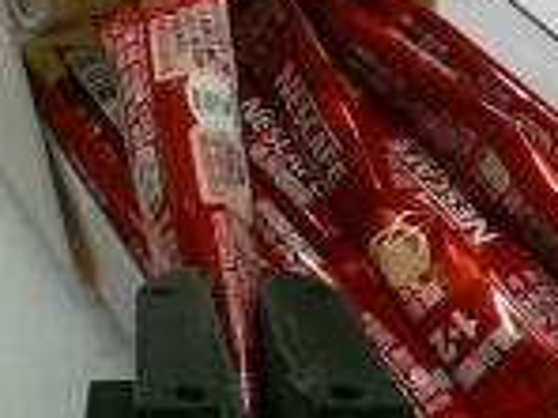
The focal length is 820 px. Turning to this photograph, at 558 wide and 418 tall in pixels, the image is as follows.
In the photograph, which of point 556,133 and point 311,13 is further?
point 311,13

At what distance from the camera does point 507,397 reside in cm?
17.7

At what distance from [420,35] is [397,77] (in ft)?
0.072

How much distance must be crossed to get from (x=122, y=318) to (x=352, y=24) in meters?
0.101

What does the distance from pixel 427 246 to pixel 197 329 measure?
4.34 inches

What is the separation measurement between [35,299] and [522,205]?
148 millimetres

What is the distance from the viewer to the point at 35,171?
21.3 centimetres

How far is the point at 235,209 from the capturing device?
0.119 metres

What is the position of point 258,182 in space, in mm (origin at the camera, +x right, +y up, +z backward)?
(-6, 7, -220)

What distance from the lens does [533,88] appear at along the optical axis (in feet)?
0.764

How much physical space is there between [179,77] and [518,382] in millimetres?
96

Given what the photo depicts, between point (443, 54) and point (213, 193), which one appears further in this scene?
point (443, 54)

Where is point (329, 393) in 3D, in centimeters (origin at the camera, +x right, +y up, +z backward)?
(0.5, -1.8, -7.8)

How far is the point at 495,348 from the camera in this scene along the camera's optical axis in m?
0.177

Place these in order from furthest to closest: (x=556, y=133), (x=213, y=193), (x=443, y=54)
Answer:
(x=443, y=54) → (x=556, y=133) → (x=213, y=193)

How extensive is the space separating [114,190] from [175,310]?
0.098 meters

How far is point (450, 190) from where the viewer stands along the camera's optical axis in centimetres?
21.5

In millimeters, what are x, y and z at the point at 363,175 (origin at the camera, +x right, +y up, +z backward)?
(19, 8, -202)

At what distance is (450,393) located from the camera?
0.185 metres

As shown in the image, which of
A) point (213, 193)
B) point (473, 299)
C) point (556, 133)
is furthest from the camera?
point (556, 133)

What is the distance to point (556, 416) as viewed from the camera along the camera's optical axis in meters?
0.170

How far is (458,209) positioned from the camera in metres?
0.210
